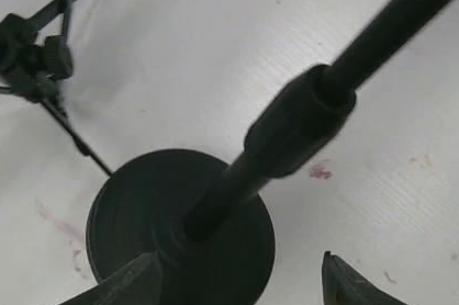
Forward distance along the gripper's pointing direction, fingertips to the black stand at <1, 52>? Give it in millimetres. Tell me briefly.
Answer: Roughly 106 millimetres ahead of the tips.
What lateral correction lines the TCP up with the black stand at <1, 52>? Give it in millimetres. Tell me briefly.
Answer: Best guess: 116 millimetres to the left.
